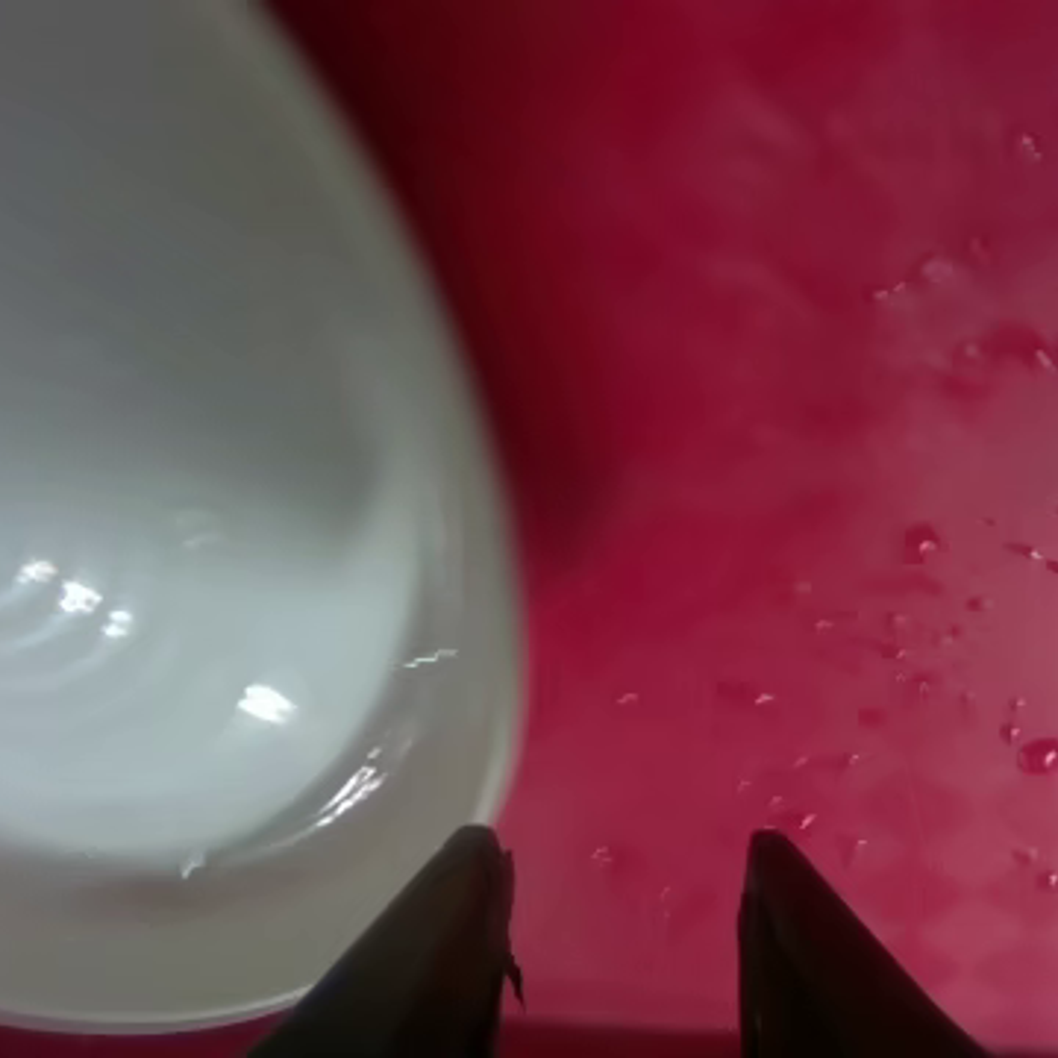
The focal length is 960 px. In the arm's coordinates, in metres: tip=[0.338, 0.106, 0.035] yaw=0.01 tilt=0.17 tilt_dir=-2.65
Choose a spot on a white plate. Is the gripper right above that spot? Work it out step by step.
White plate: at (104, 621)
Going straight down, the gripper lands at: (658, 651)
Error right in the picture: about -0.077 m
Error up in the picture: about 0.001 m
Picture right, in the arm's axes = (cos(yaw), sin(yaw)) = (cos(0.01), sin(0.01)) = (1.000, 0.010)
Picture up, in the arm's axes = (-sin(yaw), cos(yaw)) = (-0.010, 1.000)
Move = error right * picture right + error up * picture up = -0.077 * (1.000, 0.010) + 0.001 * (-0.010, 1.000) = (-0.077, 0.000) m
New position = tip + move = (0.338, 0.106) + (-0.077, 0.000) = (0.261, 0.106) m
Length of the move = sqrt((-0.077)^2 + 0.000^2) = 0.077 m
Lined up (within 0.02 m)? 0.077 >= 0.02, so no
